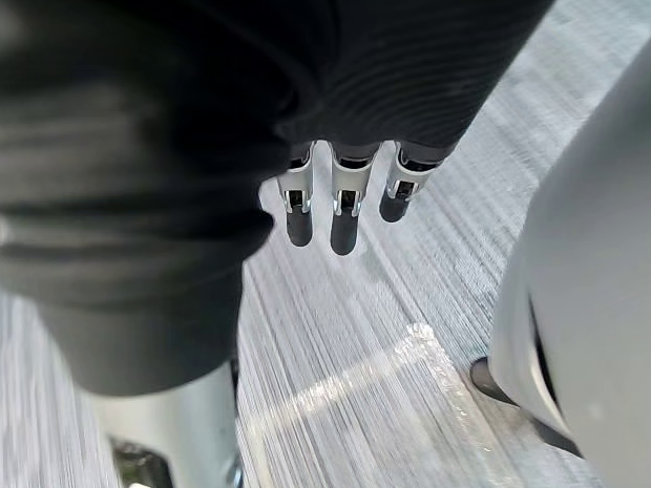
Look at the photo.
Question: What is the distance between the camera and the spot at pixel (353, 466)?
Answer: approx. 49.1 cm

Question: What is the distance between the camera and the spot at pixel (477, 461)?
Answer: approx. 42.5 cm

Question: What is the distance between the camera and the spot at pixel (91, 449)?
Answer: approx. 77.6 cm

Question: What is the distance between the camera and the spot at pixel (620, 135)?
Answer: approx. 10.8 cm

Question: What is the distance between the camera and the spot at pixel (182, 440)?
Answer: approx. 5.3 cm

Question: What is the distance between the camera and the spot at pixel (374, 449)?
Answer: approx. 48.4 cm

